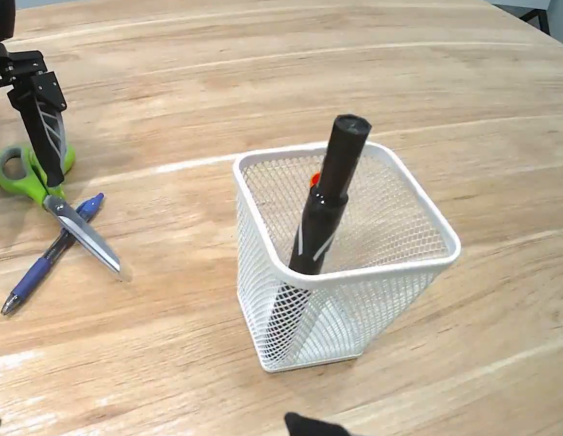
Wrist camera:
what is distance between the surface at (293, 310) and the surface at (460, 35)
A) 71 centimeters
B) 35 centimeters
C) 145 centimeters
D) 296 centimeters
A
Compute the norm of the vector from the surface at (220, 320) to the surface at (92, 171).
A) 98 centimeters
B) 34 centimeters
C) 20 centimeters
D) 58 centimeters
C
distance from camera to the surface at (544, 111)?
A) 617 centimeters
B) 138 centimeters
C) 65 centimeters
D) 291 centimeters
C
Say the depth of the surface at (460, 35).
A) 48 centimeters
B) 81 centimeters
B
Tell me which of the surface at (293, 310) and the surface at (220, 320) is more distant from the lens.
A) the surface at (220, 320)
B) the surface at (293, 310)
A
